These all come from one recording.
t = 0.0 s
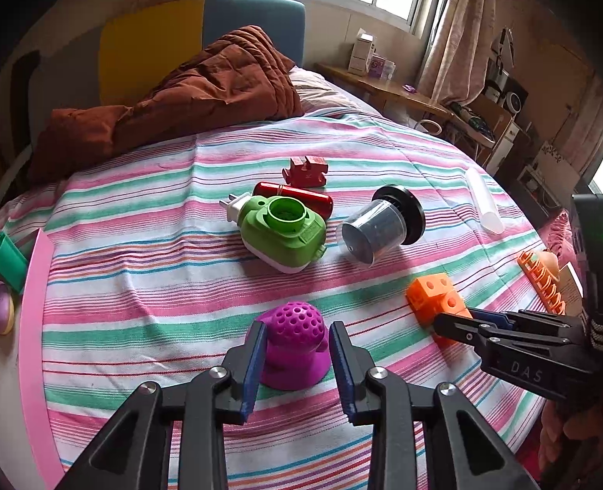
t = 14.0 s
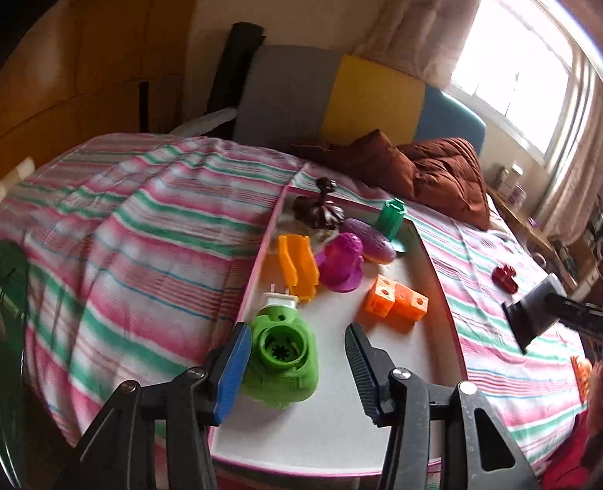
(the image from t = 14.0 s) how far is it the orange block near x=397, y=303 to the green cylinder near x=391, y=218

10.9 centimeters

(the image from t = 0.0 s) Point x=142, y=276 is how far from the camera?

14.9 centimeters

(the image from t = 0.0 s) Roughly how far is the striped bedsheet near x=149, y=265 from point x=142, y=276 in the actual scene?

1.2 centimeters

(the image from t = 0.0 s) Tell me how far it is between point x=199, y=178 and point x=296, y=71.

51.2 centimeters

